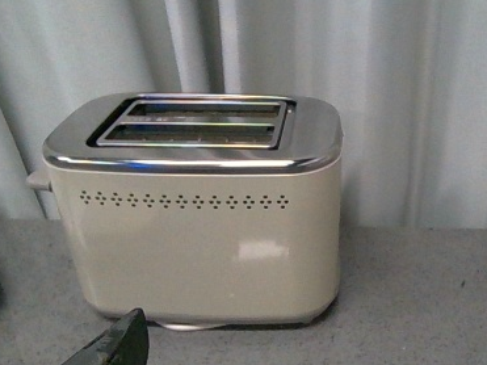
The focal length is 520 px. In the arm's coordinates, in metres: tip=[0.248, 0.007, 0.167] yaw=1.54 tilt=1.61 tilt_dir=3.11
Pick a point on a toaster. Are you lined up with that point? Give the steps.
Toaster: pixel (198, 200)
Spot straight below the gripper: below the image
Gap right in the image ~ -0.102 m
Gap up in the image ~ 0.292 m
Image right, in the arm's axes = (cos(yaw), sin(yaw)) = (cos(1.54), sin(1.54)) = (0.031, 1.000)
Image up, in the arm's axes = (-sin(yaw), cos(yaw)) = (-1.000, 0.031)
Move = gap right * image right + gap up * image up = -0.102 * (0.031, 1.000) + 0.292 * (-1.000, 0.031) = (-0.295, -0.093) m
Target = tip + move = (0.248, 0.007) + (-0.295, -0.093) = (-0.047, -0.086) m
Distance to move = sqrt((-0.295)**2 + (-0.093)**2) = 0.309 m
Lined up (within 0.02 m)? 0.309 >= 0.02, so no
